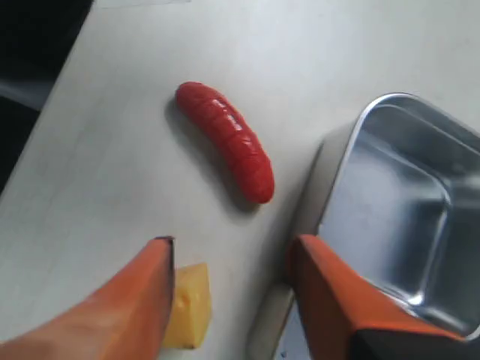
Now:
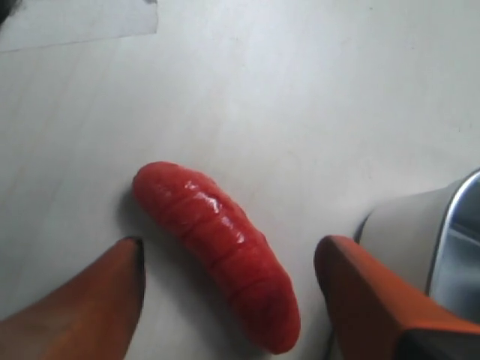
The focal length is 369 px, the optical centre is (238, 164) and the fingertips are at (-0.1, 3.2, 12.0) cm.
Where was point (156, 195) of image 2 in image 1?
[188, 100]
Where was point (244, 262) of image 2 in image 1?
[241, 142]
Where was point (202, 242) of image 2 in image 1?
[215, 129]
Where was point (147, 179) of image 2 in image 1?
[184, 90]
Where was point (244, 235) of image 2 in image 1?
[241, 127]
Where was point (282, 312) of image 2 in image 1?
[263, 175]
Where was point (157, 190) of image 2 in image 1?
[189, 96]
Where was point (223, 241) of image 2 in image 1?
[228, 129]
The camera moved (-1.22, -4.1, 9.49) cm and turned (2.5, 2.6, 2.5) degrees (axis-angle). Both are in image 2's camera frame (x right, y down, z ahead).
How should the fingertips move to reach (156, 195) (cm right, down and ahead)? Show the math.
Same point in image 1: (188, 100)
Lens distortion: small
Corrected for the turn = (188, 100) rotated by (-2.5, -2.6, -2.5) degrees = (169, 119)
Parallax in y = 119 - 195 = -76 px
Pixels from centre = 119 - 164 = -45 px
Depth = (focal length * move down - pixels from centre * move ahead) / parallax = (369 * (-4.1) - (-45) * 9.49) / (-76) = (-1512.9 - (-427.05)) / (-76) = -1085.85 / (-76) = 14.3 cm
Right of the camera = (x - centre x) * depth / focal length = (156 - 238) * 14.3 / 369 = -3.2 cm
Down from the camera = (y - centre y) * depth / focal length = (195 - 164) * 14.3 / 369 = 1.2 cm
Offset = (right, down, depth) - fingertips = (-3.2, 1.2, 14.3) - (-0.1, 3.2, 12.0) = (-3.1, -2.0, 2.3) cm
If I closed now, would that point be between the fingertips? no
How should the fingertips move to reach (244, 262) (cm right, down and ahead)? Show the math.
Same point in image 1: (241, 142)
Lens distortion: small
Corrected for the turn = (241, 142) rotated by (-2.5, -2.6, -2.5) degrees = (224, 158)
Parallax in y = 158 - 262 = -104 px
Pixels from centre = 158 - 164 = -6 px
Depth = (focal length * move down - pixels from centre * move ahead) / parallax = (369 * (-4.1) - (-6) * 9.49) / (-104) = (-1512.9 - (-56.94)) / (-104) = -1455.96 / (-104) = 14.0 cm
Right of the camera = (x - centre x) * depth / focal length = (244 - 238) * 14.0 / 369 = 0.2 cm
Down from the camera = (y - centre y) * depth / focal length = (262 - 164) * 14.0 / 369 = 3.7 cm
Offset = (right, down, depth) - fingertips = (0.2, 3.7, 14.0) - (-0.1, 3.2, 12.0) = (0.3, 0.5, 2.0) cm
If I closed now, would that point be between the fingertips? no
